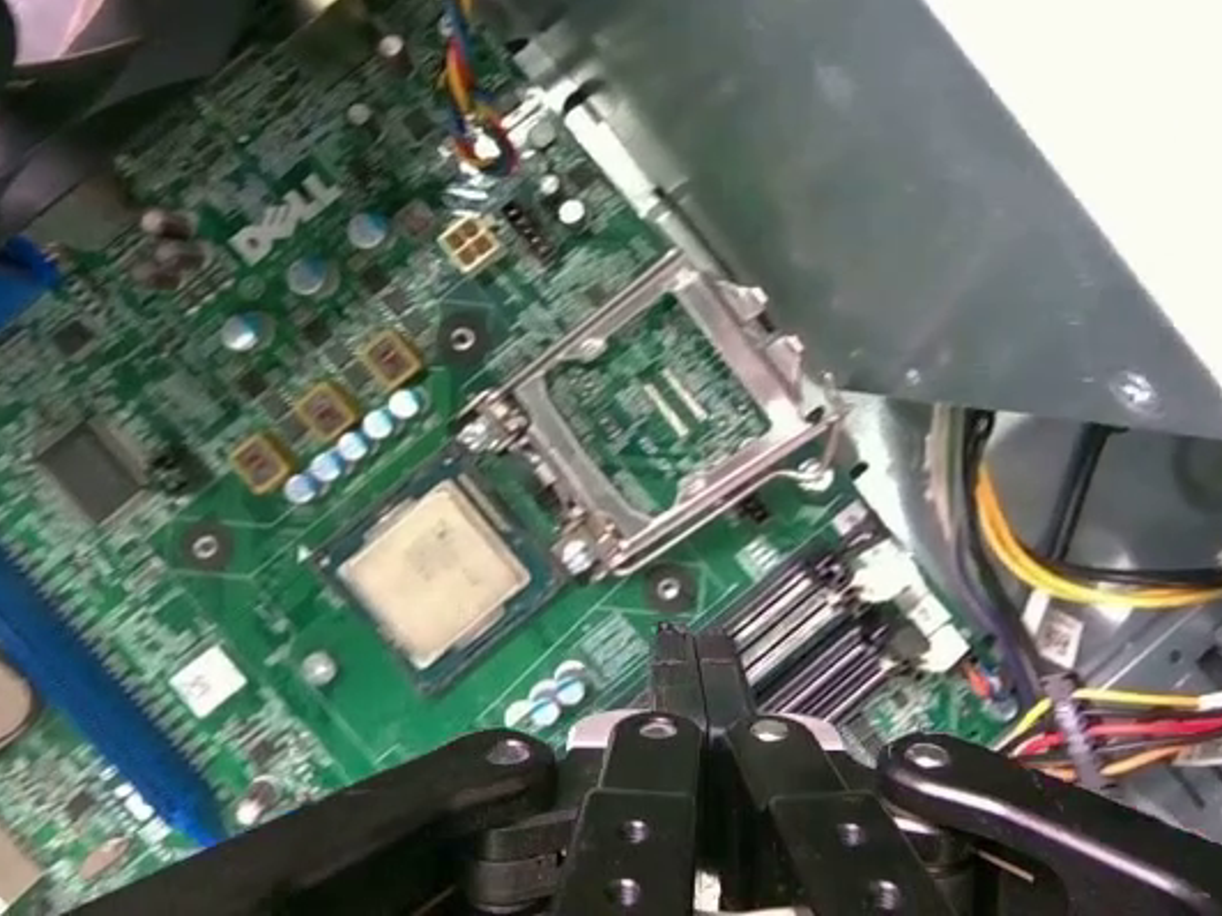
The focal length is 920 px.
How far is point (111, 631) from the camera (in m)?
0.206
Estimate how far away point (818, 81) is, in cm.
10.0
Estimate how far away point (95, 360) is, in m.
0.204
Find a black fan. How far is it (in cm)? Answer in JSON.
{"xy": [118, 1], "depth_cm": 14.3}
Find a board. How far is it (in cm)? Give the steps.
Pixel: (205, 581)
Edges: (112, 668), (629, 211)
Span in pixels = sqrt((629 - 112)**2 + (668 - 211)**2) = 690 px
True span ~ 15.8 cm
Depth = focal length * true span / span in pixels = 920 * 15.8 / 690 = 21.1 cm
